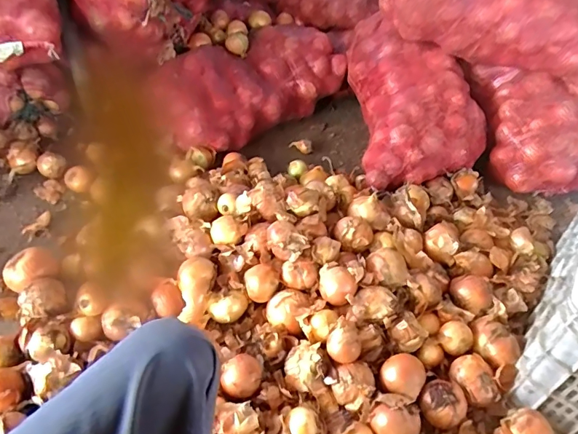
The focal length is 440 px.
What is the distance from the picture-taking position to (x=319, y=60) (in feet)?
4.411

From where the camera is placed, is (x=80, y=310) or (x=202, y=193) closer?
(x=80, y=310)

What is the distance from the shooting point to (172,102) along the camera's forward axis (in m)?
1.296

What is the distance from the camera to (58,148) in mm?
1251

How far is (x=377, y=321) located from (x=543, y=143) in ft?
2.236

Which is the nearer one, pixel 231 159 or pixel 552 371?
pixel 552 371

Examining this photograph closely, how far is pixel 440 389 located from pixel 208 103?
0.988 meters

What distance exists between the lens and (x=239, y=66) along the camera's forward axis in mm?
1378

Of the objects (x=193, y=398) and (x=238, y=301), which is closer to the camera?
(x=193, y=398)

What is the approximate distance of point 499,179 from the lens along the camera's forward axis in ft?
3.950

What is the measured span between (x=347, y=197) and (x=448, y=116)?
37.0cm

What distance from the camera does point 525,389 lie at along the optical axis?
77.0 centimetres

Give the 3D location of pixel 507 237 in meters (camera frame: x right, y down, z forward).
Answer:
(0.511, 0.049, 1.023)

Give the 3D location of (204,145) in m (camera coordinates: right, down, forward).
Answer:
(-0.242, -0.204, 1.244)

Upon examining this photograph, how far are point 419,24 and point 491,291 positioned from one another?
66.7 cm

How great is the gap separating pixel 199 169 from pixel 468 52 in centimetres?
77.4

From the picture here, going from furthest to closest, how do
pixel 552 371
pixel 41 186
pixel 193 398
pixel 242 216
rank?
pixel 41 186
pixel 242 216
pixel 552 371
pixel 193 398

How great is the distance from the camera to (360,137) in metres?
1.424

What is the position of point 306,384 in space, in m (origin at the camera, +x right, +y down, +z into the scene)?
(0.032, 0.301, 0.784)

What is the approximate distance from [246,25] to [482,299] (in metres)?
1.091

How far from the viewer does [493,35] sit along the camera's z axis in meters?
1.069

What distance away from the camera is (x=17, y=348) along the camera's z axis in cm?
78.5

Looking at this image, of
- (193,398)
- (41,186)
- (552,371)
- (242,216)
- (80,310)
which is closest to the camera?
(193,398)
